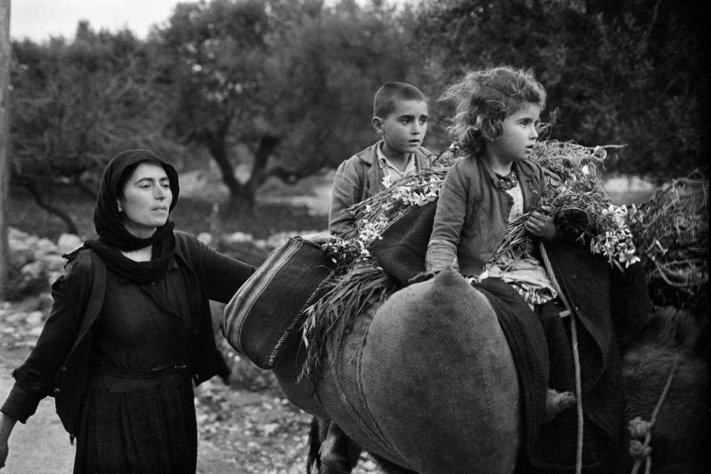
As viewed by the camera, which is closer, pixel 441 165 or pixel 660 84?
pixel 441 165

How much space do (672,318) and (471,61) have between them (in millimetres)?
5563

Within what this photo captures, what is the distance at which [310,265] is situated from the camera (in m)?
2.54

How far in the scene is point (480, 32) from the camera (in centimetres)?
718

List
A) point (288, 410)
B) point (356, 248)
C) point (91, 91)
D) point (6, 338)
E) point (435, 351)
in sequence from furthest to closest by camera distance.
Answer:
point (91, 91) → point (6, 338) → point (288, 410) → point (356, 248) → point (435, 351)

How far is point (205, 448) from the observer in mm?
5352

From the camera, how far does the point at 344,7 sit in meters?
18.0

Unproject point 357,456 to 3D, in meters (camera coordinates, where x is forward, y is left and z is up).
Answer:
(3.34, -0.01, -1.15)

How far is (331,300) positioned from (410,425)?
0.62 m

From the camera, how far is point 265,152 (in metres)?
21.3

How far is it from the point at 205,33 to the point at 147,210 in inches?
775

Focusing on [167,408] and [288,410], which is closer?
[167,408]

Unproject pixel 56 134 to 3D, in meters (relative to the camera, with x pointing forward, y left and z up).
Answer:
(13.38, 6.29, 2.16)

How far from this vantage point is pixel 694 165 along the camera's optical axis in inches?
263

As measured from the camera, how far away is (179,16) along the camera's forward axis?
821 inches

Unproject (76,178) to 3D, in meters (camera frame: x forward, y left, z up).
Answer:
(13.86, 6.07, 1.28)

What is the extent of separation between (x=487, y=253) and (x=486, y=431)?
2.47ft

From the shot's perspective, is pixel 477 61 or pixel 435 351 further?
pixel 477 61

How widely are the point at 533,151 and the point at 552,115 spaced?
278 mm

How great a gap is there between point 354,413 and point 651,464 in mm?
949

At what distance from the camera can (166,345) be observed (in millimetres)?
2979

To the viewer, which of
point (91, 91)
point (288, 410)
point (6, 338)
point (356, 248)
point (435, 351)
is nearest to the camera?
point (435, 351)

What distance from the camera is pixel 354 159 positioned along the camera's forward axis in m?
3.54
